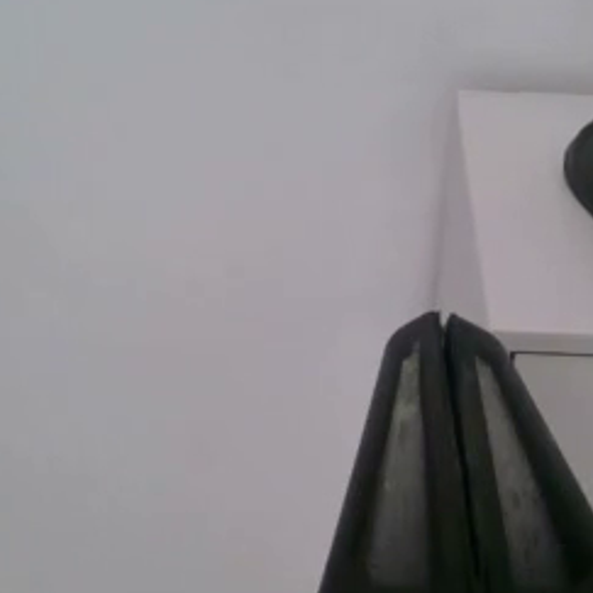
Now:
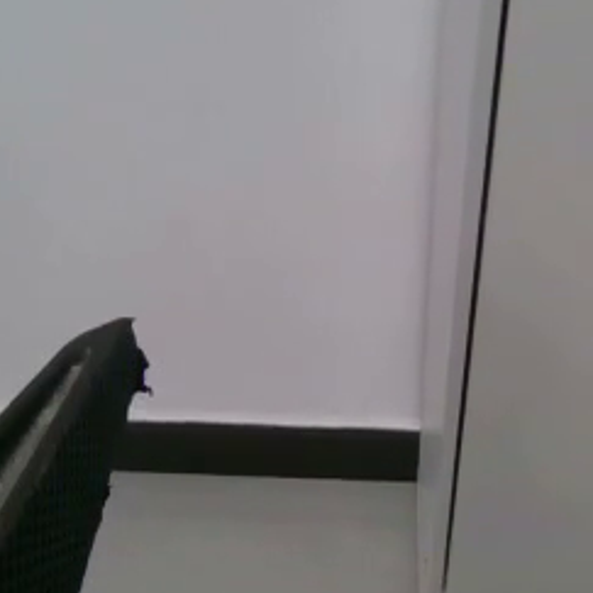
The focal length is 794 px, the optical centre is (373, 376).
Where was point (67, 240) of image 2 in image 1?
[93, 531]
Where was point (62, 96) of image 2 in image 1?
[93, 440]
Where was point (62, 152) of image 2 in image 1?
[91, 475]
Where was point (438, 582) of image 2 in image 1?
out of view
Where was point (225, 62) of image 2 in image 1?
[238, 425]
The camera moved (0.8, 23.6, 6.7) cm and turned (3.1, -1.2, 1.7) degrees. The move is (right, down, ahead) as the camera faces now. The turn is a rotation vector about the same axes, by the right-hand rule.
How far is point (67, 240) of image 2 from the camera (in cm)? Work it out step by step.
Same point in image 1: (93, 531)
Lens distortion: small
Corrected for the turn = (93, 531) rotated by (-3.1, 1.2, -1.7) degrees = (114, 583)
Disparity in y = 583 - 240 = 343 px
Pixels from centre = 583 - 376 = 207 px
Depth = (focal length * move down - pixels from centre * move ahead) / disparity = (794 * 23.6 - 207 * 6.7) / 343 = (18738.4 - 1386.9) / 343 = 17351.5 / 343 = 50.6 cm
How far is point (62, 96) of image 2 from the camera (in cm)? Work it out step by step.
Same point in image 1: (93, 440)
Lens distortion: small
Corrected for the turn = (93, 440) rotated by (-3.1, 1.2, -1.7) degrees = (113, 491)
Disparity in y = 491 - 96 = 395 px
Pixels from centre = 491 - 376 = 115 px
Depth = (focal length * move down - pixels from centre * move ahead) / disparity = (794 * 23.6 - 115 * 6.7) / 395 = (18738.4 - 770.5) / 395 = 17967.9 / 395 = 45.5 cm
